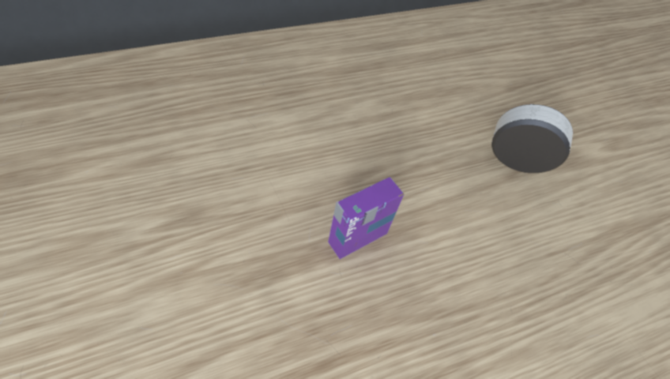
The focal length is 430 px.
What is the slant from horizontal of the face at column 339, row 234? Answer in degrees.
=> 90
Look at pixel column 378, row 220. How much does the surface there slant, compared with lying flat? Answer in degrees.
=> 90
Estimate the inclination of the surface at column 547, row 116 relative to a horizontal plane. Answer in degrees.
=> 3
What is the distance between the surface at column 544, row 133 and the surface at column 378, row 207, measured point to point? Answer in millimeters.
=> 225
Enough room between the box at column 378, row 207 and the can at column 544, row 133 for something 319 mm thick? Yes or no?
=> no
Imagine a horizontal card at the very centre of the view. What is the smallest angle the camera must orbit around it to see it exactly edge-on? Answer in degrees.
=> 55
